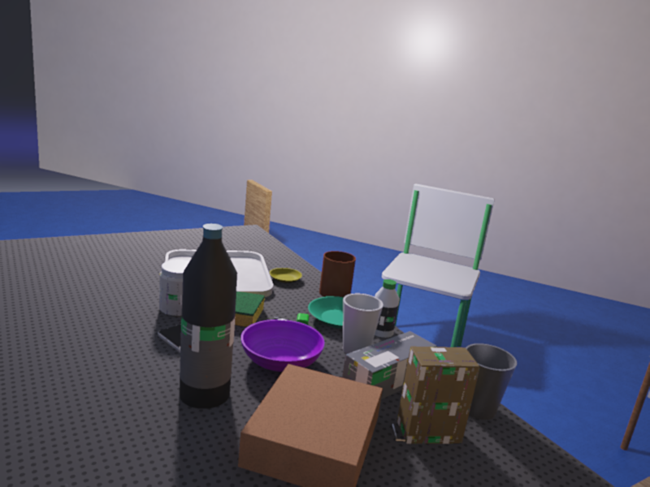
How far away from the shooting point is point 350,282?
1399 millimetres

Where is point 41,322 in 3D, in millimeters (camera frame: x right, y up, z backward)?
(-589, -165, -1124)

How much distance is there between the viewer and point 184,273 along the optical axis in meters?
0.862

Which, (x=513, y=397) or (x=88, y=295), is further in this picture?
(x=513, y=397)

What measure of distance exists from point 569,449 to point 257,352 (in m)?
1.759

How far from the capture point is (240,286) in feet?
4.594

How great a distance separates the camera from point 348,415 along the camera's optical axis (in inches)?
33.16

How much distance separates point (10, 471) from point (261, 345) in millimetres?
491

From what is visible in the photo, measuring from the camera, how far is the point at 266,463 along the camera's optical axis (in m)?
0.780

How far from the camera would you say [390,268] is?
9.001ft

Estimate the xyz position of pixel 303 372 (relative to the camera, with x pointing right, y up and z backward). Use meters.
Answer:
(-0.038, -0.225, -0.944)

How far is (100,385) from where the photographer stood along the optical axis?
946mm

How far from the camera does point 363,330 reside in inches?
43.64

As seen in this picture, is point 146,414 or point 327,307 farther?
point 327,307

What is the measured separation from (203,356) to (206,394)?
7.4cm

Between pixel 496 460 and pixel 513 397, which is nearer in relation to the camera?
pixel 496 460

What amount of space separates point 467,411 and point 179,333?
23.51 inches
